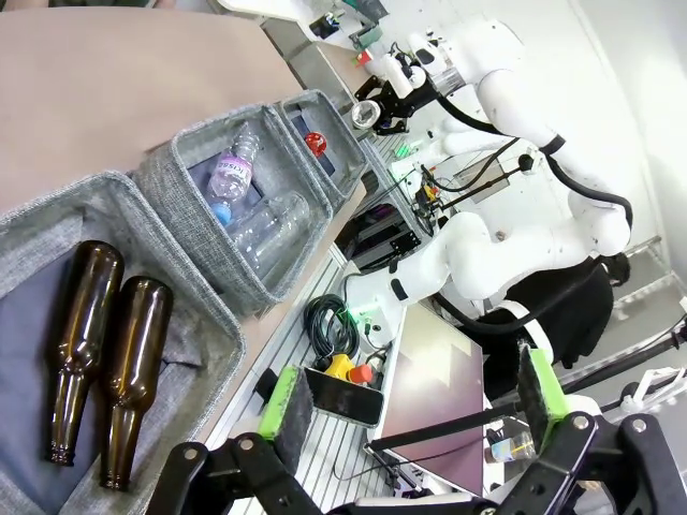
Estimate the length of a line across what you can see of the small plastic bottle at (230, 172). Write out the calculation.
Actual span ≈ 5.6 cm
Edges: (215, 165), (251, 181)
Span in pixels = √((251 - 215)² + (181 - 165)²) = 39 px
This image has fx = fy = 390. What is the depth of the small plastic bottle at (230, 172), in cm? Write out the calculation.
Depth = focal length × actual span / span in pixels = 390 × 5.6 / 39 = 56.0 cm
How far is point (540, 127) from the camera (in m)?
0.567
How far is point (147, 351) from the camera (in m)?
0.297
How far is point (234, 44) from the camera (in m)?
0.767
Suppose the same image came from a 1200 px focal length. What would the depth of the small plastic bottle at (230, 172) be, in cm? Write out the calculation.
Depth = focal length × actual span / span in pixels = 1200 × 5.6 / 39 = 172.3 cm
